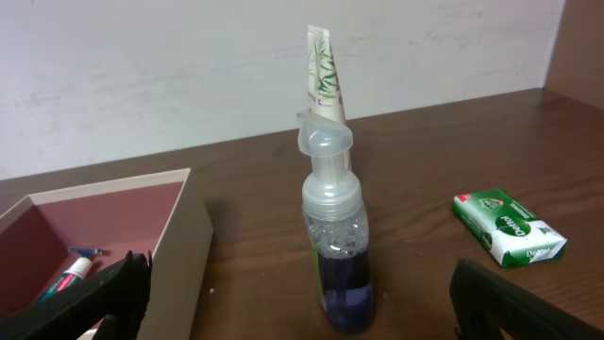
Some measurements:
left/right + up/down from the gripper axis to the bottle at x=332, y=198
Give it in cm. The sideways and vertical offset from the gripper's axis to the bottle at x=332, y=198 is 2.1 centimeters right and 2.7 centimeters down.
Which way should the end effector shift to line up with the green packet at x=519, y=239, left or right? Right, judging by the image.
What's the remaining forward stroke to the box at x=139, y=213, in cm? Approximately 22.3 centimeters.
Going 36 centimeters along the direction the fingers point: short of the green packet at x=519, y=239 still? No.
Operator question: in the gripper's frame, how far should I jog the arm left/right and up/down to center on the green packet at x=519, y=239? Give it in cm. Move the gripper 19.8 centimeters right and 10.0 centimeters down.
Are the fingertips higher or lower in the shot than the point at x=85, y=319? The fingertips are higher in the shot.
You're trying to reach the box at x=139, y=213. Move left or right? The answer is left.
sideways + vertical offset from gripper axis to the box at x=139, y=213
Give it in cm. In gripper coordinates, pointing the fingers straight at the box at x=139, y=213 calls for a shift of 18.5 centimeters left and 12.1 centimeters down.
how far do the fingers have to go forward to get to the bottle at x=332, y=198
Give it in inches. Roughly 3.8 inches.
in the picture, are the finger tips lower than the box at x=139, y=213 Yes.
